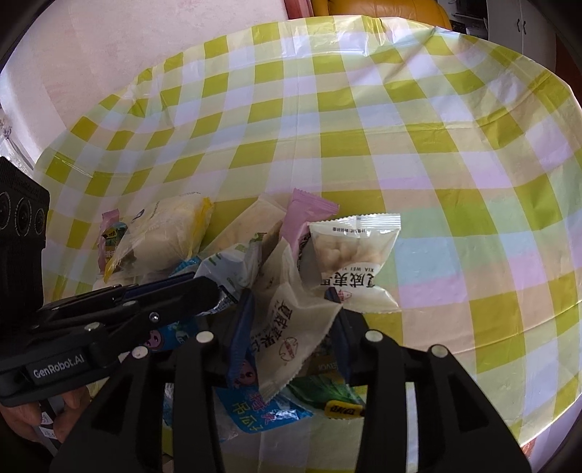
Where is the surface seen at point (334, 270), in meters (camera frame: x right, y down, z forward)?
(0.026, 0.018, 0.130)

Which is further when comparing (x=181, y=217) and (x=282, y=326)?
(x=181, y=217)

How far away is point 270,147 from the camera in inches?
10.39

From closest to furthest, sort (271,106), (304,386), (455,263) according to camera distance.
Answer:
(304,386) < (455,263) < (271,106)

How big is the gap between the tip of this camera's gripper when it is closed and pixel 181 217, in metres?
0.107

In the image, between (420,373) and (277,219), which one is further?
(277,219)

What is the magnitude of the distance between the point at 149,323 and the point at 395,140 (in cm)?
27.9

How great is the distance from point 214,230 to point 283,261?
0.115 m

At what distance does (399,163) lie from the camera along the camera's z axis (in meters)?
0.204

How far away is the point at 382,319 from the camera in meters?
0.130

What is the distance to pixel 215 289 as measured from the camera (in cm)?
10.9

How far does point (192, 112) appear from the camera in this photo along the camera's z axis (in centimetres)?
35.8

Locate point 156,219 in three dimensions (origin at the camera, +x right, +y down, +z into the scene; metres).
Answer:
(-0.112, -0.017, 0.164)

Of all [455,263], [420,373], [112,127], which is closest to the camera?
[420,373]

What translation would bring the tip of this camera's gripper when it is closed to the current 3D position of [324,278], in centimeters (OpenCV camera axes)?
(1.9, -1.3, 0.2)

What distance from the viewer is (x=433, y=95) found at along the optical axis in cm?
22.5

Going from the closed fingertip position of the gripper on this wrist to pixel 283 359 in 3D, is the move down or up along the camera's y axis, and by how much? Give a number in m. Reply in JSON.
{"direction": "down", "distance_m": 0.017}

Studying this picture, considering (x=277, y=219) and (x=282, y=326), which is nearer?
(x=282, y=326)

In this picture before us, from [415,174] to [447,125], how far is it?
112 mm

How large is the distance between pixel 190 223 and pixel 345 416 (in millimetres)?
165

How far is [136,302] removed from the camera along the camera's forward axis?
7.8cm

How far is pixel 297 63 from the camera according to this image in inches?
12.75

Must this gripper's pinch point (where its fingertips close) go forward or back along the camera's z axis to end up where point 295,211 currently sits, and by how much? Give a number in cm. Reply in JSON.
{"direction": "forward", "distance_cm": 2.8}

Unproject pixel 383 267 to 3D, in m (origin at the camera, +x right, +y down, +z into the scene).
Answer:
(0.066, 0.020, 0.150)

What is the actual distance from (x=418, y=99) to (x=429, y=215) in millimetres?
202

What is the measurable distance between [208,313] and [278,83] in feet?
1.260

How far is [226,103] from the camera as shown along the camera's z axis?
1.128 feet
